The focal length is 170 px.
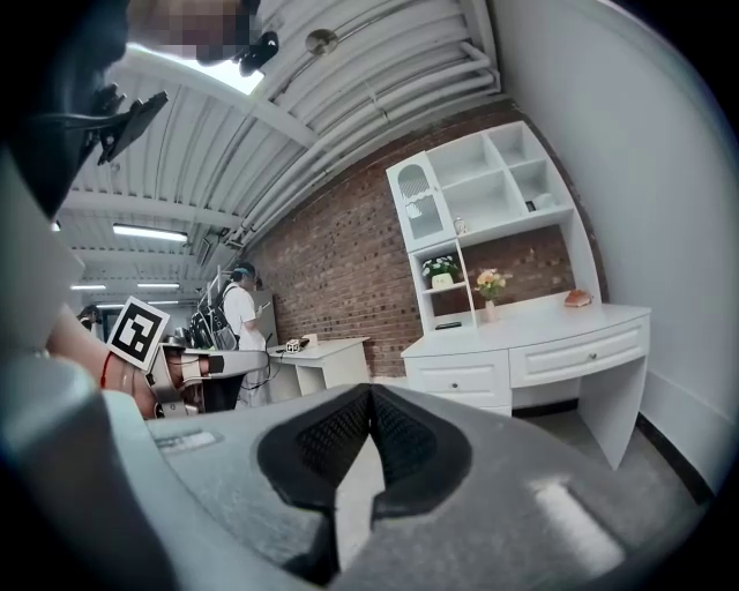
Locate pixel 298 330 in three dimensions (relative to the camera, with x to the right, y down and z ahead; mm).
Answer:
(-899, 420, 2061)

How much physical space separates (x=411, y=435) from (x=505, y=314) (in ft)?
3.945

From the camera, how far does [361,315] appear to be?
1.575 metres

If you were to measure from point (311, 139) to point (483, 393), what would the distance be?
2.352 metres

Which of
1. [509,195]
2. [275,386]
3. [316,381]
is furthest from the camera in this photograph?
[275,386]

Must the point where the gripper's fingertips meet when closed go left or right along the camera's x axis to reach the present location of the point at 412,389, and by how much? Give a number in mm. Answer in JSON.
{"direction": "right", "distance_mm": 181}

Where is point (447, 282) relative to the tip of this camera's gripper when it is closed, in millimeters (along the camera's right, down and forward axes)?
(449, -138, 849)

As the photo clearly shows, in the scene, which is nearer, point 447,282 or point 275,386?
point 447,282

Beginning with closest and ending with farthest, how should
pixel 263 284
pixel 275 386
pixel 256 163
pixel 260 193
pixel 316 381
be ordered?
pixel 316 381 → pixel 275 386 → pixel 256 163 → pixel 260 193 → pixel 263 284

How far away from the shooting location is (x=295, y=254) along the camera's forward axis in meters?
2.096

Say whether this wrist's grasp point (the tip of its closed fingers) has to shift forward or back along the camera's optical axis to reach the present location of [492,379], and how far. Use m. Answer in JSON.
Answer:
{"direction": "forward", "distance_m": 0.395}

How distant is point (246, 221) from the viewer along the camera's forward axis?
2031mm

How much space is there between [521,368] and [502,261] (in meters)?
0.828

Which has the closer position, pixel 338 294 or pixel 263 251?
pixel 338 294

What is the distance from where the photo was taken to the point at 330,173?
5.715 feet

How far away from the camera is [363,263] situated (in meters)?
1.568

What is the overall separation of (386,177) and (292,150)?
3.968 feet

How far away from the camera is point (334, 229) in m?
1.751

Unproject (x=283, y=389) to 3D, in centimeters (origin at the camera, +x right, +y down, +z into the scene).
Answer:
(-83.2, 88.4, 145.2)

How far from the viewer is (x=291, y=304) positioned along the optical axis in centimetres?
213.1

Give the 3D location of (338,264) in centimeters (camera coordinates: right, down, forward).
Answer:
(-31.9, -32.2, 171.2)

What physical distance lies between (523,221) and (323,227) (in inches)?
70.09

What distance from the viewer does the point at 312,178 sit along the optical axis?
5.686 feet

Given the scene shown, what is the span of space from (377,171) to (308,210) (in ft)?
3.208

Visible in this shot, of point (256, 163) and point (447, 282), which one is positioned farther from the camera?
point (256, 163)

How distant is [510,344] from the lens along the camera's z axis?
0.487 metres

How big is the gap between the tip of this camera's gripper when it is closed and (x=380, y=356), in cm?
145.2
